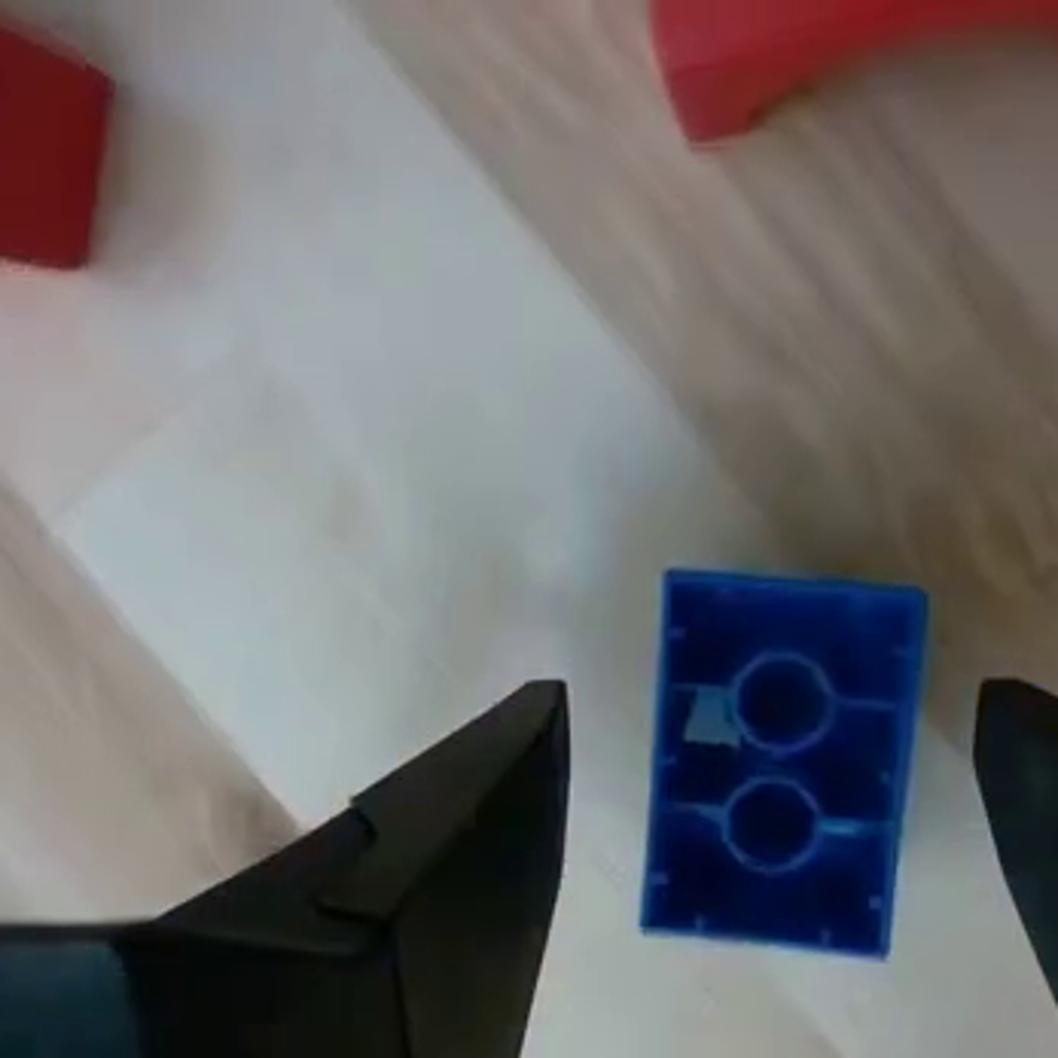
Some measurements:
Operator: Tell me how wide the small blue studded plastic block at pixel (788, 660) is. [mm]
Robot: 31
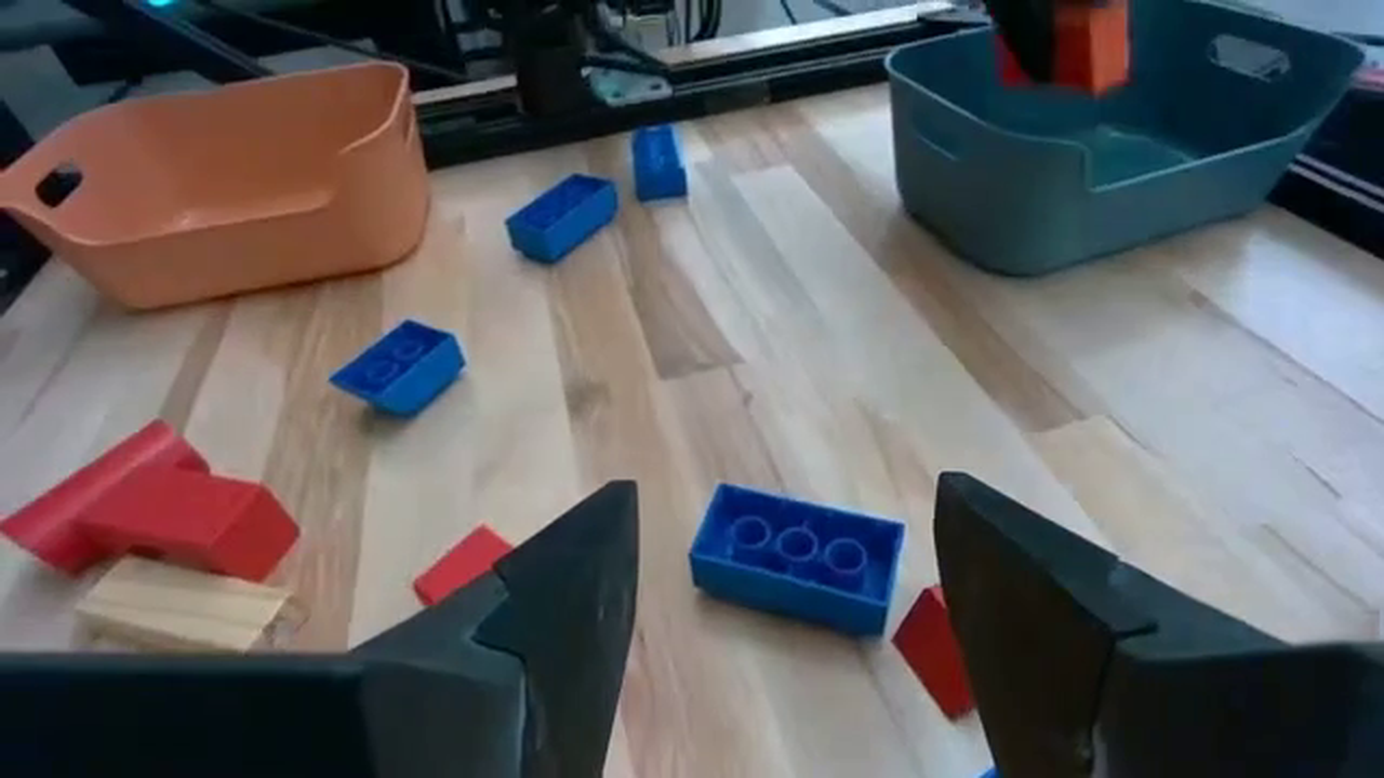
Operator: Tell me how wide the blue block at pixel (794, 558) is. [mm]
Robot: 37
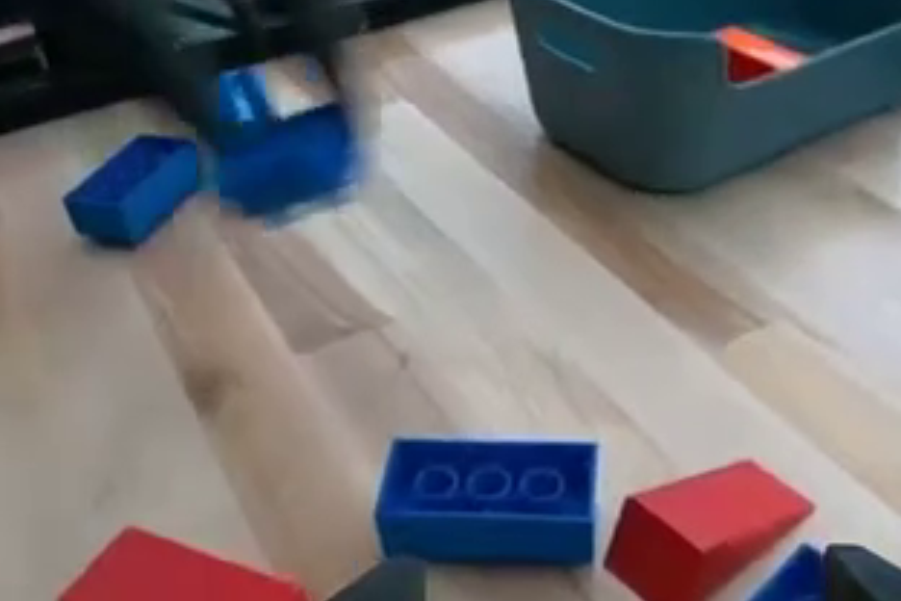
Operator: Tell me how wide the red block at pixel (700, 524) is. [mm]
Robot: 32
